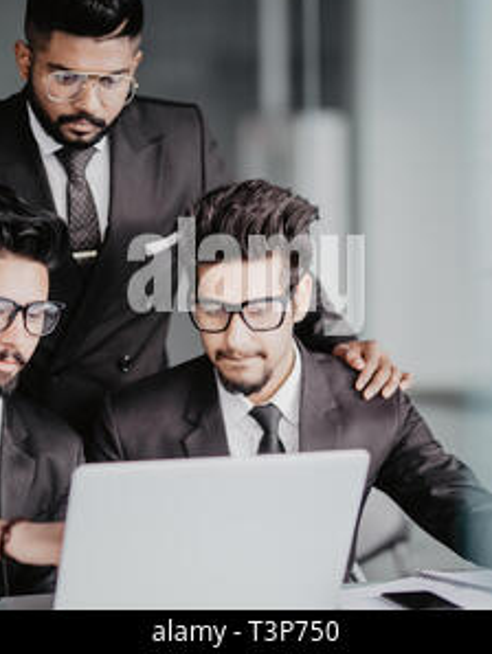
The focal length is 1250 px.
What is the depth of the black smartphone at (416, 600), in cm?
188.9
